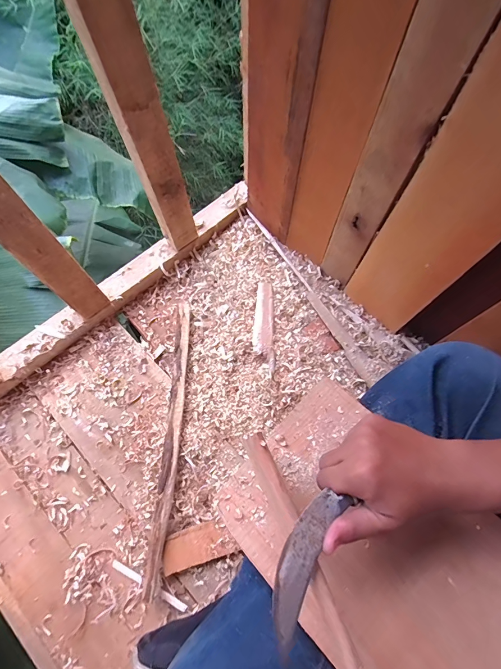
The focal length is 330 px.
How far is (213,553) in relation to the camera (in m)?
0.468

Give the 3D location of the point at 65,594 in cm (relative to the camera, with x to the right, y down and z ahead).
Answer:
(-25.6, 35.9, 45.7)

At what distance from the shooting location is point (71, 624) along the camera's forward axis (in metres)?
0.448

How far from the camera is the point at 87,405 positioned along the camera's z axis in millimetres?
547

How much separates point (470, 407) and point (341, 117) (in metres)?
0.350

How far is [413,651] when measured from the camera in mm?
287

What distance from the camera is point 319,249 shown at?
579 mm

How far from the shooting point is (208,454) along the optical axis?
520 millimetres

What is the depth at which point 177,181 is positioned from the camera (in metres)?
0.502

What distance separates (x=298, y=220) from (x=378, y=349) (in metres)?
0.260

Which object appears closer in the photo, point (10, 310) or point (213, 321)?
point (213, 321)

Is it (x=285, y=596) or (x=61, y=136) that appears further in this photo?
(x=61, y=136)

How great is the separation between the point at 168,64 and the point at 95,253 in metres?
1.311

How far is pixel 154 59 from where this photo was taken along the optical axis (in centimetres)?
205.5

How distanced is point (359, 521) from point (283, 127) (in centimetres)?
46.9

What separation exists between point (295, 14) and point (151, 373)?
1.657 ft

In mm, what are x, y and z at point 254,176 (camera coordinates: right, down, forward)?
(7, -277, 579)

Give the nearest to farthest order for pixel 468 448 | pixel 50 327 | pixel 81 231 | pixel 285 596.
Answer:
pixel 285 596, pixel 468 448, pixel 50 327, pixel 81 231

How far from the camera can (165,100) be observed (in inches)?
87.64

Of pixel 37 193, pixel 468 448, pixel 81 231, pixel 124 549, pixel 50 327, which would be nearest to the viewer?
pixel 468 448

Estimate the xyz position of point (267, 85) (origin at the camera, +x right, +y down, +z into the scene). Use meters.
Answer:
(0.022, -0.317, 0.421)

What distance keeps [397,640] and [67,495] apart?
45.9 centimetres

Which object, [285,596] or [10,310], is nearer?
[285,596]
